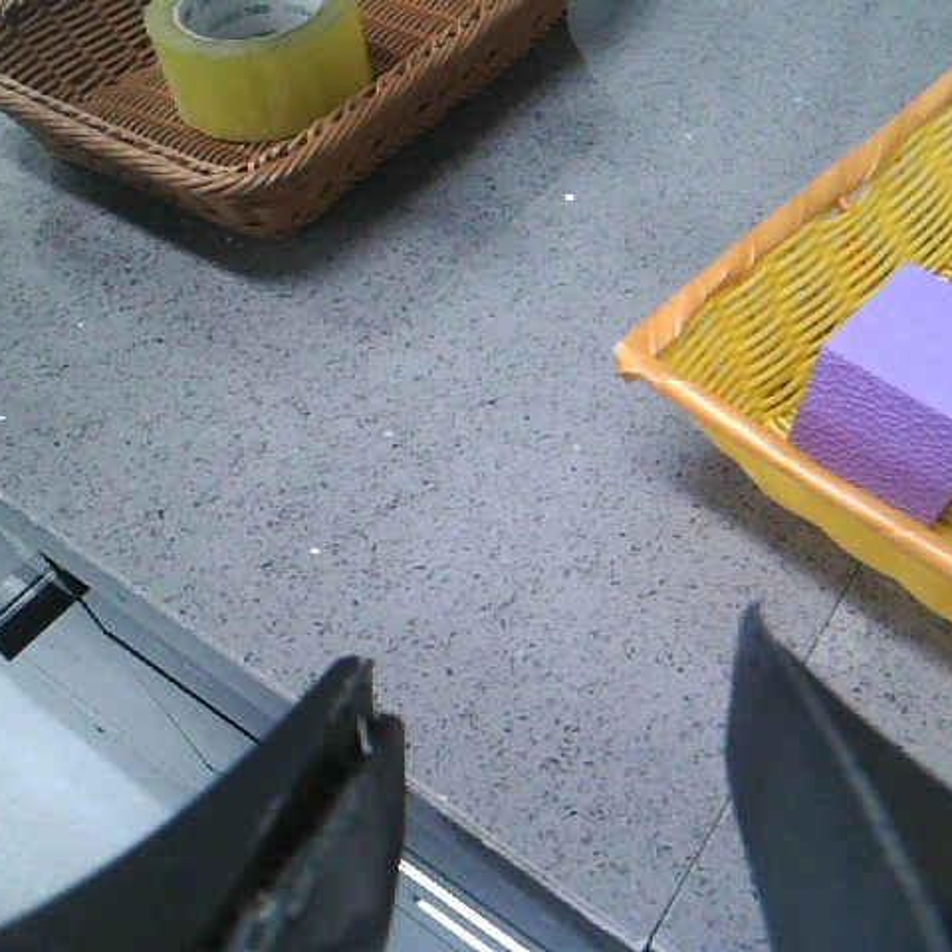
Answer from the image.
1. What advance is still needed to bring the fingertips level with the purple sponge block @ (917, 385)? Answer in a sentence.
The along-axis distance from the fingertips to the purple sponge block @ (917, 385) works out to 212 mm.
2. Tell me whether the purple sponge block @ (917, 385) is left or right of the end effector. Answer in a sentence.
In this image, the purple sponge block @ (917, 385) sits on the gripper's right.
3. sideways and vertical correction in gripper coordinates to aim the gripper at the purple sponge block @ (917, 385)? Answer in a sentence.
To center the purple sponge block @ (917, 385) on the tool axis, the gripper moves 119 mm right and 21 mm down.
